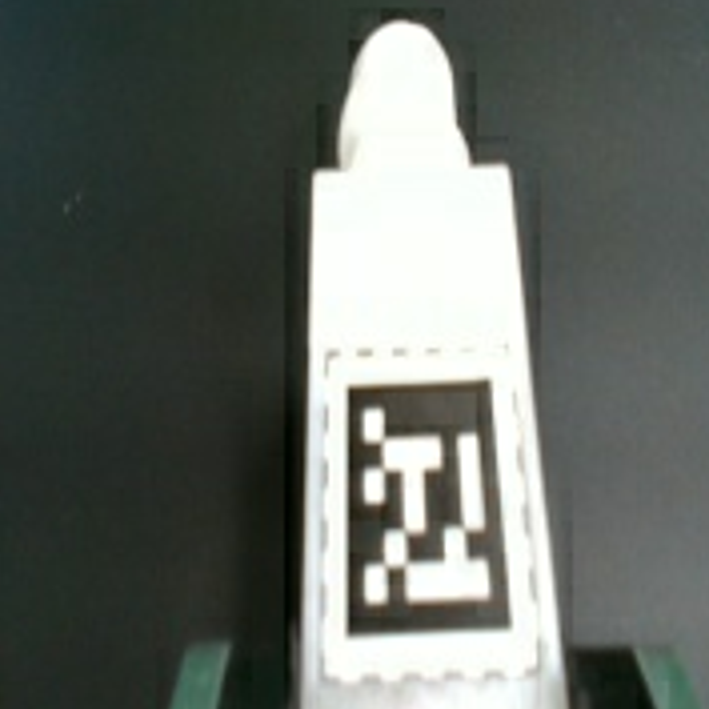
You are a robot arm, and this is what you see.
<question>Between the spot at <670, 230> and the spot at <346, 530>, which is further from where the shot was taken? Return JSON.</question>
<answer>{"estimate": "spot at <670, 230>"}</answer>
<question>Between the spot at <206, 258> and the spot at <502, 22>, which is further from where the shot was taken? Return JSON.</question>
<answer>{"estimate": "spot at <502, 22>"}</answer>
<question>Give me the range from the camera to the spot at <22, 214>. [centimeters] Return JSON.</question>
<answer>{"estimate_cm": 13.6}</answer>
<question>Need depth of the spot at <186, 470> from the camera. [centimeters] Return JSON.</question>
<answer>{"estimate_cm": 11.6}</answer>
